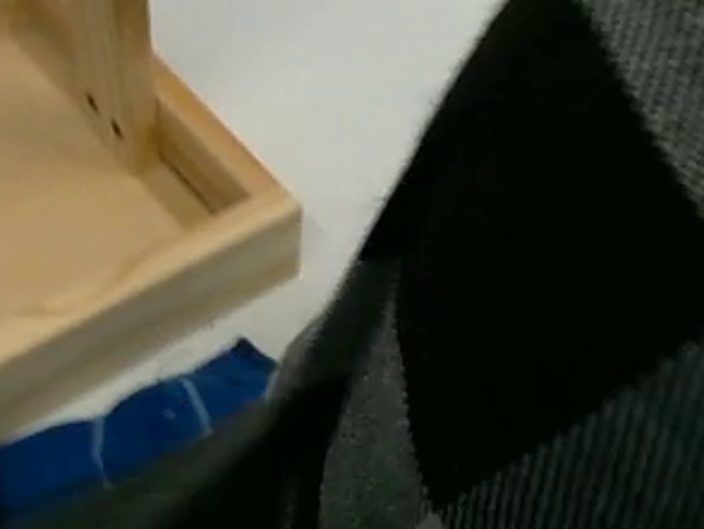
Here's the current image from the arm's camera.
Prompt: Check whether the distance from the camera to the surface at [662, 173] exceeds 31mm. (Y/N)
Response: Y

Prompt: Looking at this photo, what's the depth of the surface at [698, 242]?
Response: approx. 68mm

Prompt: Can you tell how far the surface at [61, 61] is from the camera?
Response: approx. 545mm

